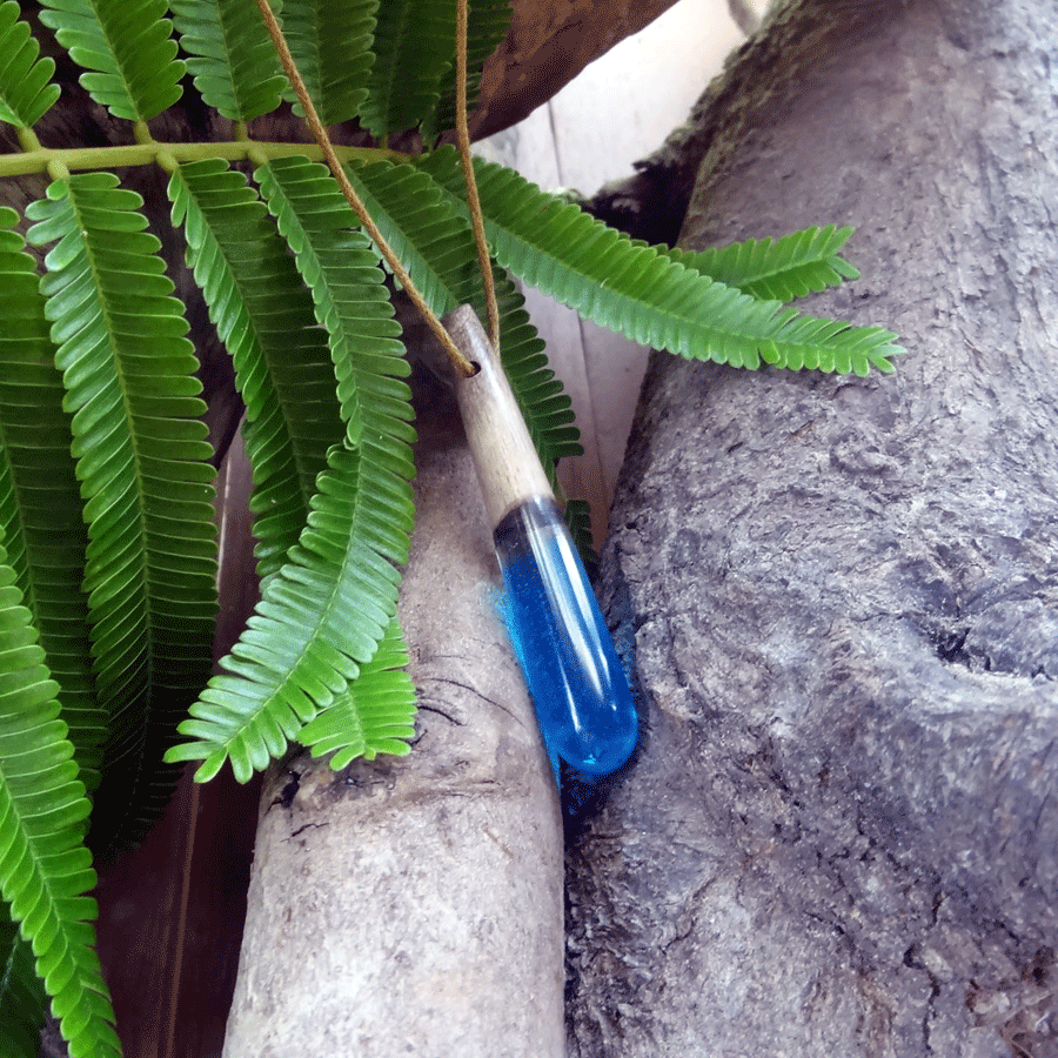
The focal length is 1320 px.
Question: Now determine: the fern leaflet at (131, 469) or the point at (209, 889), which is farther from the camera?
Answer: the point at (209, 889)

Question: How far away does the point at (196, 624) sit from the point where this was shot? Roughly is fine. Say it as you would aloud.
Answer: six inches

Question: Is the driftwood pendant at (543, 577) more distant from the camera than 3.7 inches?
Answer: yes

